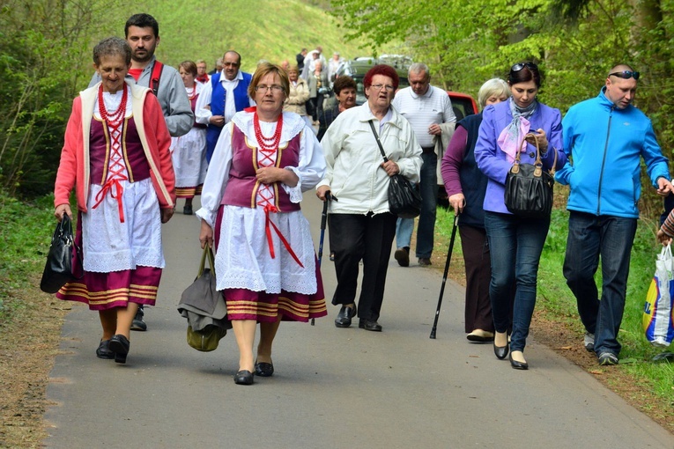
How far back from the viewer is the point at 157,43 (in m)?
11.8

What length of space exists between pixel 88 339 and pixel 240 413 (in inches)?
115

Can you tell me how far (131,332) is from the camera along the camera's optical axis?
466 inches

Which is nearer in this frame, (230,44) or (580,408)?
(580,408)

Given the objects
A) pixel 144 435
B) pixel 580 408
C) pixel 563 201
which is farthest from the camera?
pixel 563 201

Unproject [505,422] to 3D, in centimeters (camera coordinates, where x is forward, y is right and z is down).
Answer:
(886, 93, 109)

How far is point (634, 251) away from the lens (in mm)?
18516

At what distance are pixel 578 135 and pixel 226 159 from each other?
2.82 metres

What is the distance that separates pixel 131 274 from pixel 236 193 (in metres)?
0.90

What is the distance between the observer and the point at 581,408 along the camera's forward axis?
31.1 feet

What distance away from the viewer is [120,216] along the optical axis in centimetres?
998

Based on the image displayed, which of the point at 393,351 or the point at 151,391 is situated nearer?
the point at 151,391

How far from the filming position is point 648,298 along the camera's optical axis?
1112 cm

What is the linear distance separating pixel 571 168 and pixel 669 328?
137 centimetres

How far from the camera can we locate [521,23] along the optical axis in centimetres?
2771

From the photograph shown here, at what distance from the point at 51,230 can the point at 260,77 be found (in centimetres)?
904

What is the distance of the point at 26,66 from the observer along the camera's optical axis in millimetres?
20435

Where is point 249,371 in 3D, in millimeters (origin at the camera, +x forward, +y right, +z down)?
(9517, -515, 871)

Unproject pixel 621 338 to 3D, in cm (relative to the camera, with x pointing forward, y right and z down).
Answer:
(1277, 225, 90)

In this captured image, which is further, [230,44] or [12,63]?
[230,44]

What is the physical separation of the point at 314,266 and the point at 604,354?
7.88 feet

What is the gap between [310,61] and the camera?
4292 centimetres

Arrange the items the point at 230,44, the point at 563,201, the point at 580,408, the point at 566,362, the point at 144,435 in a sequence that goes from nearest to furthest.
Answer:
1. the point at 144,435
2. the point at 580,408
3. the point at 566,362
4. the point at 563,201
5. the point at 230,44
